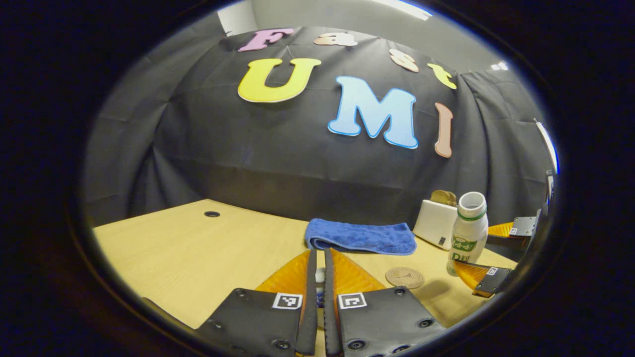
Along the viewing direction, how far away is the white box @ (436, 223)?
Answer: 47.0 cm
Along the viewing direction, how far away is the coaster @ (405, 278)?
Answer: 25.0 cm
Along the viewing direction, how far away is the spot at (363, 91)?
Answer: 64.4 cm
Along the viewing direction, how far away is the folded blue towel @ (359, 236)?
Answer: 46.2 cm
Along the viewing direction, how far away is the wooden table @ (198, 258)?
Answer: 21.6 cm
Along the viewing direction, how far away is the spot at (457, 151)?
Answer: 61.8 cm
